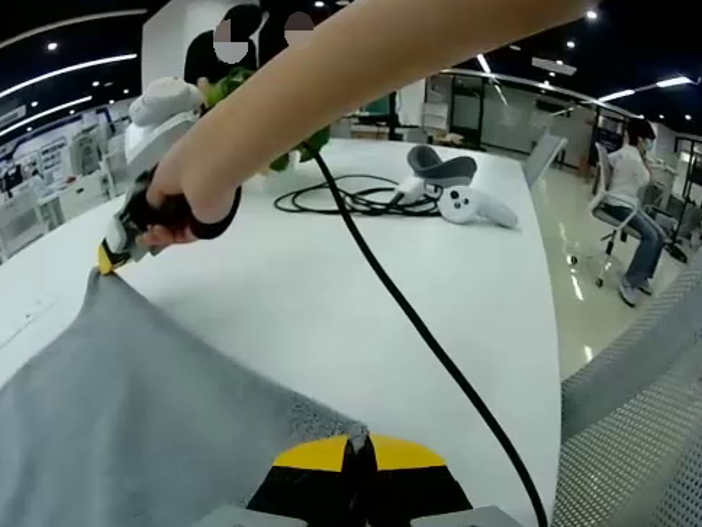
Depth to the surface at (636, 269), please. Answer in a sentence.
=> It's 1600 mm away.
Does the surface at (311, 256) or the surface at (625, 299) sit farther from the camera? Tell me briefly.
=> the surface at (625, 299)
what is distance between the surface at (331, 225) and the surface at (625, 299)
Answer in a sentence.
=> The distance is about 2400 mm.
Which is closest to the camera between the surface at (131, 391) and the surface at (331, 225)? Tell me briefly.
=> The surface at (131, 391), it seems.
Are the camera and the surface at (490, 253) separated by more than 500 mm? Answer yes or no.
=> no
